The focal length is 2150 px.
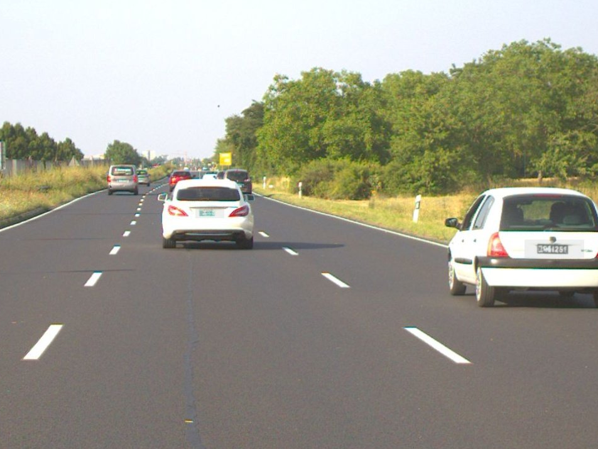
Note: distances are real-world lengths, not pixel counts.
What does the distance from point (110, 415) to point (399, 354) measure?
17.3 feet

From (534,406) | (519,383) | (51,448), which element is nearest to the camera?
(51,448)

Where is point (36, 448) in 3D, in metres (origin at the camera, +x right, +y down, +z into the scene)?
(-1.47, 1.25, 12.04)

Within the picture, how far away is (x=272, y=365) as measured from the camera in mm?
17519

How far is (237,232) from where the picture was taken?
4267cm

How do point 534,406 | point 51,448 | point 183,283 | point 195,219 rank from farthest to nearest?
point 195,219, point 183,283, point 534,406, point 51,448

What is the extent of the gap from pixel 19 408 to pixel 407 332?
754 cm

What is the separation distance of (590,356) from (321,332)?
323 centimetres

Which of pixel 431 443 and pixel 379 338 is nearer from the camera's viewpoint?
pixel 431 443

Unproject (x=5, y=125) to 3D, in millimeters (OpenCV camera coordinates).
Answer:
(-10638, -3573, 77867)

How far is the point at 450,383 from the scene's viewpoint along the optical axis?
1596 centimetres

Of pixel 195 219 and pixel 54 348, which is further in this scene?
pixel 195 219

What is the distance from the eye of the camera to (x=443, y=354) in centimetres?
1856

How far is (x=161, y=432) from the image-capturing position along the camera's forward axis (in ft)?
42.2

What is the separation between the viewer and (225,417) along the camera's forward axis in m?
13.7

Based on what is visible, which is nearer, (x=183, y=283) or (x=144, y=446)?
(x=144, y=446)

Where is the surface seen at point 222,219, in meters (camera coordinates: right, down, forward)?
(-1.51, -0.10, 42.51)

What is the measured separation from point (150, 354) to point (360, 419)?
499 cm

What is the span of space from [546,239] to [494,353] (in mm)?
5844

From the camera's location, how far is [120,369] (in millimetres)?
16900

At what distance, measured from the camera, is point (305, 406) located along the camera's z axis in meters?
14.3

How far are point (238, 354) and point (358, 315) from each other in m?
5.26

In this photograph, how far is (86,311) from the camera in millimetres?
23704
